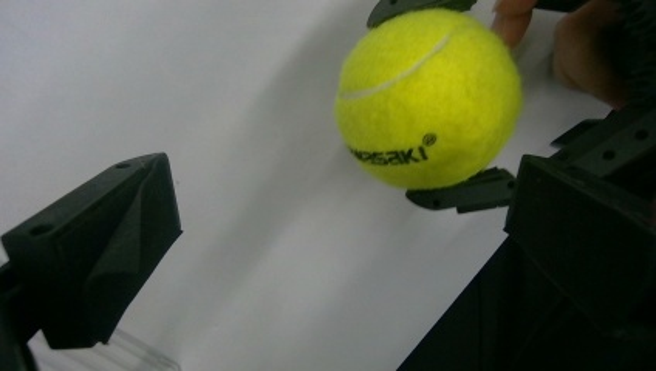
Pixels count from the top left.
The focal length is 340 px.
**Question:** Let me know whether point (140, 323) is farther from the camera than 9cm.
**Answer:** yes

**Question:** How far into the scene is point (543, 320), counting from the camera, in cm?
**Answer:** 22.4cm

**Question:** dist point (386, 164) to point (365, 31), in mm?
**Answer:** 110mm

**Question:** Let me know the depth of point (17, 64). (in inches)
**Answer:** 6.8in

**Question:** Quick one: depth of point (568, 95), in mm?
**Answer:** 208mm

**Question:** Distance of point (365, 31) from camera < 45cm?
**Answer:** yes

